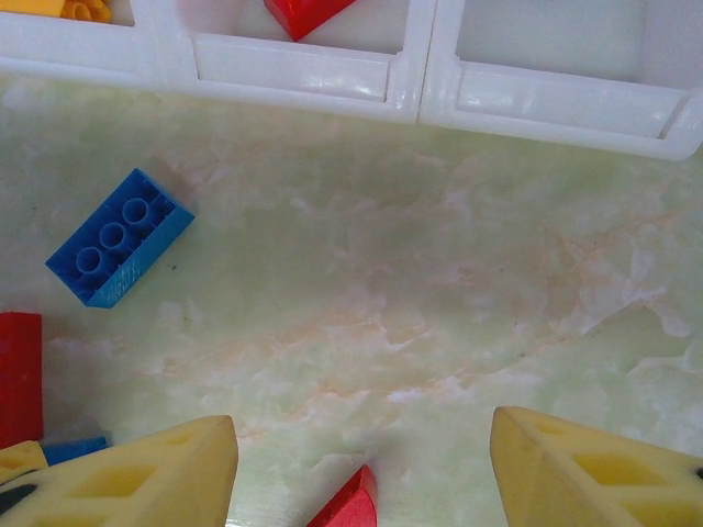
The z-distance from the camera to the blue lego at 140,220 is 0.214 m.
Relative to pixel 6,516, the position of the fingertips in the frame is higher.
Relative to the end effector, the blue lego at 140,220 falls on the left.
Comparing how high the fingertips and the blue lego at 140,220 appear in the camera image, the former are lower.
